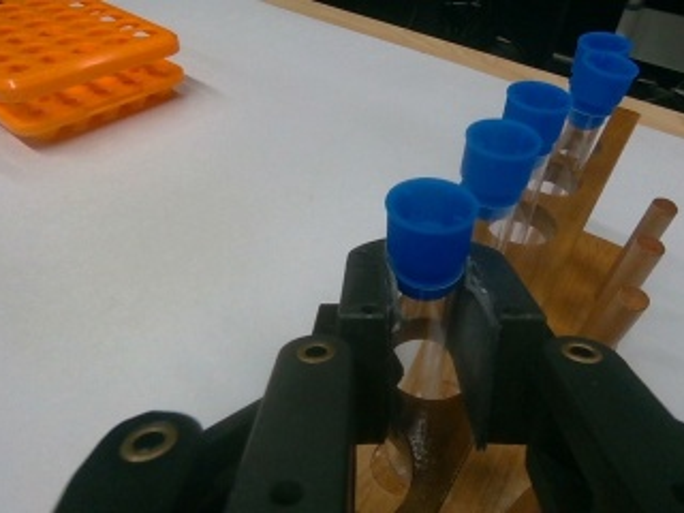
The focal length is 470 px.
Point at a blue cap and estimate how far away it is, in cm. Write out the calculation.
Position in the image: (430, 206)
Endpoints: (431, 178), (431, 298)
Apparent size = 298 - 178 = 120 px
Actual size: about 2.1 cm
Depth = focal length * actual size / apparent size = 470 * 2.1 / 120 = 8.2 cm
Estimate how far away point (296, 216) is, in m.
0.270
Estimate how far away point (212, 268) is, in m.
0.239
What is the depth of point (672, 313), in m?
0.231
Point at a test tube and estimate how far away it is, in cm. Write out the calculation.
Position in the image: (501, 140)
Endpoints: (462, 171), (522, 191)
Apparent size = sqrt((522 - 462)^2 + (191 - 171)^2) = 63 px
Actual size: about 1.2 cm
Depth = focal length * actual size / apparent size = 470 * 1.2 / 63 = 9.0 cm
